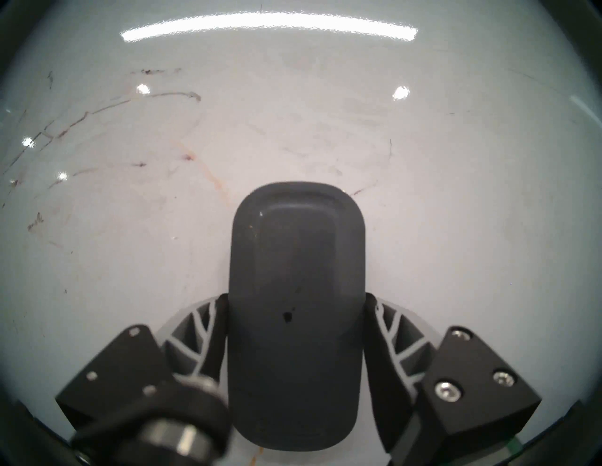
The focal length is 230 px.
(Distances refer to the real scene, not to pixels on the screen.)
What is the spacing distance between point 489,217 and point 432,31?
145 millimetres

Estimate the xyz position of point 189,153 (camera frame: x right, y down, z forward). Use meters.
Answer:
(-0.062, -0.044, 0.124)

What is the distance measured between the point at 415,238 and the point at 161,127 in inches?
6.35

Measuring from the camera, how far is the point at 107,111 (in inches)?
4.88

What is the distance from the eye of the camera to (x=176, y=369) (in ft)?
0.223

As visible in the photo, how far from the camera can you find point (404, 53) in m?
0.137

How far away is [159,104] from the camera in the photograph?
4.96 inches

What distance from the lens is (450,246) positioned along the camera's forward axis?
0.126 meters

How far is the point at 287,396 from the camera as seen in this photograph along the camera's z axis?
91 mm

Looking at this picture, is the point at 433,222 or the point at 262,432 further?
the point at 433,222

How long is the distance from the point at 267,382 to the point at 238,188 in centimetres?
9.6

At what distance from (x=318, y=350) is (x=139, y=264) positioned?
0.104 metres

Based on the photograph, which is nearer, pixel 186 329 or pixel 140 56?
pixel 186 329

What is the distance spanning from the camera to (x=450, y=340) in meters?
0.065

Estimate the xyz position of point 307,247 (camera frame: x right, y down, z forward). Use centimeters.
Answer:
(0.4, 0.6, 9.4)

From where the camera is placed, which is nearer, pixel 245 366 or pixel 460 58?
pixel 245 366

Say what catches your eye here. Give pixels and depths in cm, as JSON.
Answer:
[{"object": "thin dark stroke", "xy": [364, 188], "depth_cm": 12.7}, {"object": "eraser", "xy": [295, 312], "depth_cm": 9.3}]

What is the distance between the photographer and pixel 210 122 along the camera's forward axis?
4.98 inches
